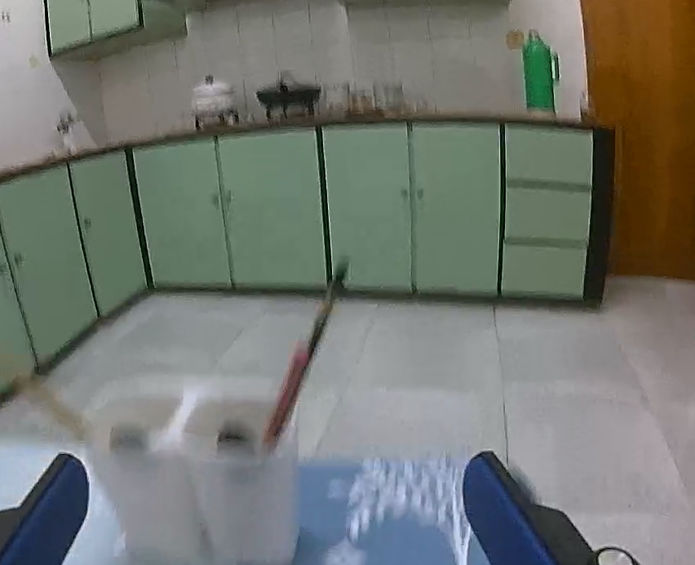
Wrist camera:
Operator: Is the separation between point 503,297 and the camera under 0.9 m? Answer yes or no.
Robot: No
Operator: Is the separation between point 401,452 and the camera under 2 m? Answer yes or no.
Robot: Yes
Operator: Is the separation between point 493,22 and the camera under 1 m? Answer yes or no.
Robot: No
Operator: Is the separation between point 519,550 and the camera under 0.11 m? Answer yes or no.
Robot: Yes
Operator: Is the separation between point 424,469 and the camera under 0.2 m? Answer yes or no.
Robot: No
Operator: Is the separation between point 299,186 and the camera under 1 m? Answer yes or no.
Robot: No
